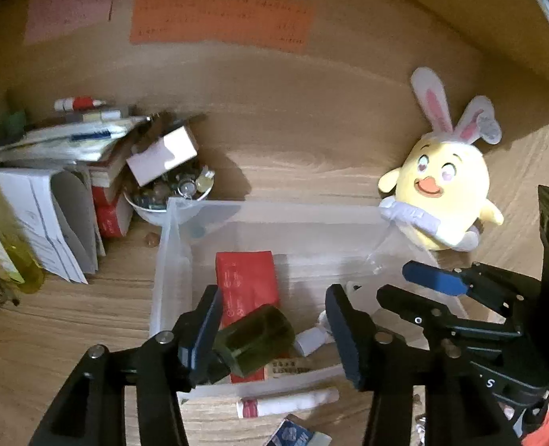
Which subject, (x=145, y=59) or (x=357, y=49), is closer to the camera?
(x=145, y=59)

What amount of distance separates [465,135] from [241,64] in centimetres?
33.4

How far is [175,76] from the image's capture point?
0.234 meters

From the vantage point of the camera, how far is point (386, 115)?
319 millimetres

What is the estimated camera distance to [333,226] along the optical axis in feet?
0.877

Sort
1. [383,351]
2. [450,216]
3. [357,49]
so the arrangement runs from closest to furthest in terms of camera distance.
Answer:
[383,351] → [357,49] → [450,216]

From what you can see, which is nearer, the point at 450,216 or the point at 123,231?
the point at 123,231

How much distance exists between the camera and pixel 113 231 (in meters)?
0.231

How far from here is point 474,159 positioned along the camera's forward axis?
0.250 meters

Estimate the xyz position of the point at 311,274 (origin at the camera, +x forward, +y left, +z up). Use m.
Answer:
(0.271, -0.042, -0.058)

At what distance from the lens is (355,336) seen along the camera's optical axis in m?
0.076

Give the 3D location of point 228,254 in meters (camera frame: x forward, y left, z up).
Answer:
(0.228, 0.043, -0.030)

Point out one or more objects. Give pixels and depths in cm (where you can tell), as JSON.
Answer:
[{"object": "clear plastic bin", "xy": [174, 258]}, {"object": "white tube", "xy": [287, 403], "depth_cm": 15.1}, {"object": "dark green bottle", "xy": [255, 341], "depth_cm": 15.6}, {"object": "red packet", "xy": [245, 286], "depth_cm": 21.5}]

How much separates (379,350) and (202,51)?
1.009 ft

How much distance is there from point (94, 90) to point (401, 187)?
1.485 ft

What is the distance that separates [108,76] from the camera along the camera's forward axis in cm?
20.4

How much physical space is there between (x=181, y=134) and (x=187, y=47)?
0.367ft

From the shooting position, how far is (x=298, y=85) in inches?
10.78
